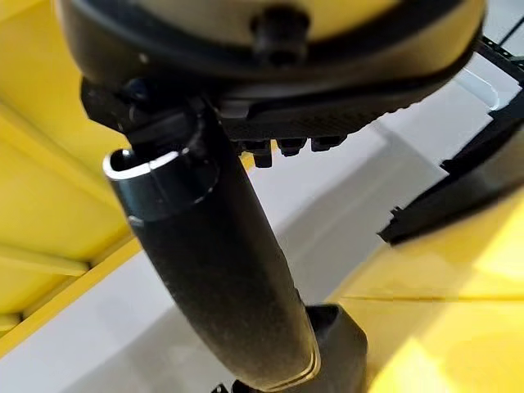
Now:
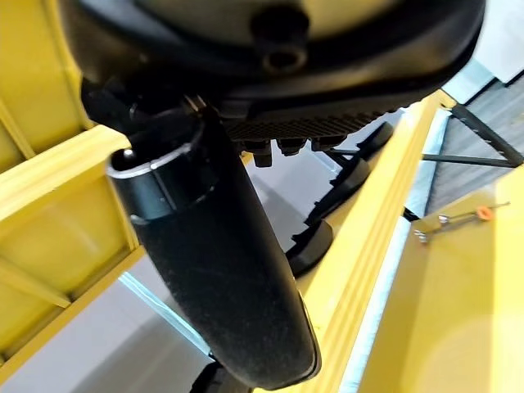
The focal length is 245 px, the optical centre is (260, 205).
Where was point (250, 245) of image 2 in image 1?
on the gripper
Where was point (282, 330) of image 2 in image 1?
on the gripper
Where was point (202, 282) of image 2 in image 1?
on the gripper
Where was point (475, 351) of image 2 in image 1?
out of view
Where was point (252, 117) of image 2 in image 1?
on the gripper
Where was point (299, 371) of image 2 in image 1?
on the gripper
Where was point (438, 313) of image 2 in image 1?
out of view
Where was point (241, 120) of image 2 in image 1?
on the gripper
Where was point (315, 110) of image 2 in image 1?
on the gripper
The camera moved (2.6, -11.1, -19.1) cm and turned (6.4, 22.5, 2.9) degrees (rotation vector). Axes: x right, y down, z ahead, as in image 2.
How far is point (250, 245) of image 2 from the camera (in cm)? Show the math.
Match in image 1: it moves with the camera, so can't triangulate
Depth ≈ 6.8 cm
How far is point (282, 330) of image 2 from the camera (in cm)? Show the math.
Match in image 1: it moves with the camera, so can't triangulate
Depth ≈ 8.3 cm
